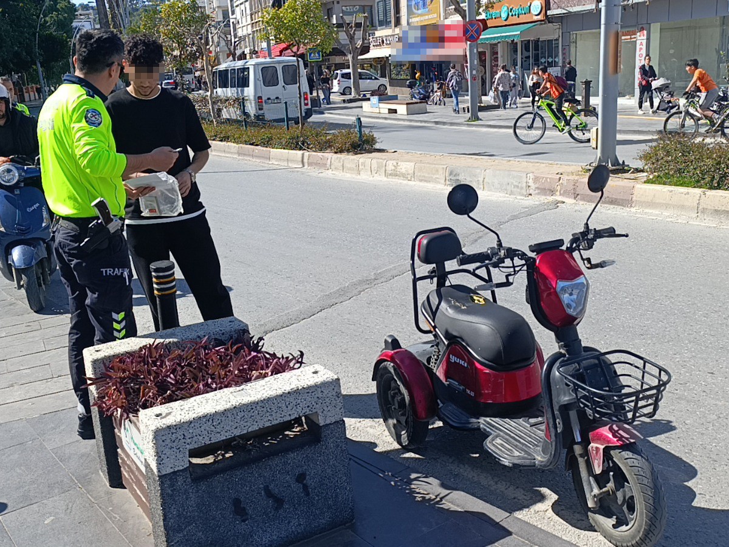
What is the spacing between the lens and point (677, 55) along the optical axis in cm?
2457

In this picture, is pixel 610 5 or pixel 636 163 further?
pixel 636 163

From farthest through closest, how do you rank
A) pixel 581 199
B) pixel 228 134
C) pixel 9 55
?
1. pixel 9 55
2. pixel 228 134
3. pixel 581 199

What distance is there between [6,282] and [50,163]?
14.1 feet

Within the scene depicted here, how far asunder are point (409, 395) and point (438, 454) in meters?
0.40

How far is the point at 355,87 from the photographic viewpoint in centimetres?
3865

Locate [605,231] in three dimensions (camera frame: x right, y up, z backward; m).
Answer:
(0.98, 0.17, -3.09)

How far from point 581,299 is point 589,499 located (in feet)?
2.49

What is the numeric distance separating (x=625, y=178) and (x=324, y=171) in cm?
576

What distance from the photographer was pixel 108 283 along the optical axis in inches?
146

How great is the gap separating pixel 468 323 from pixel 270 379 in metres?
0.92

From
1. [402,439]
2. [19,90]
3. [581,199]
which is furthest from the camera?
[19,90]

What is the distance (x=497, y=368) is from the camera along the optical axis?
3.25m

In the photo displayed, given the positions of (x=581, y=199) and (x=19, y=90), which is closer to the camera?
(x=581, y=199)

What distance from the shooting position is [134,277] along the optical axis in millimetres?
7575

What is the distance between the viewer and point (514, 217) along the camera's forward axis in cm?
878

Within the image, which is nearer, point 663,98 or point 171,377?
point 171,377

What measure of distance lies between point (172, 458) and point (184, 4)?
24966 mm

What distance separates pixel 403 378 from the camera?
3618mm

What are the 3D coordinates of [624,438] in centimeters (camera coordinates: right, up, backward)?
(93, -59, -273)

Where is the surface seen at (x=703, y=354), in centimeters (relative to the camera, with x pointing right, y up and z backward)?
(204, -49, -459)

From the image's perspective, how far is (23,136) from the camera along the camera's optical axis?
22.1ft

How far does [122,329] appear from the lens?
381 centimetres
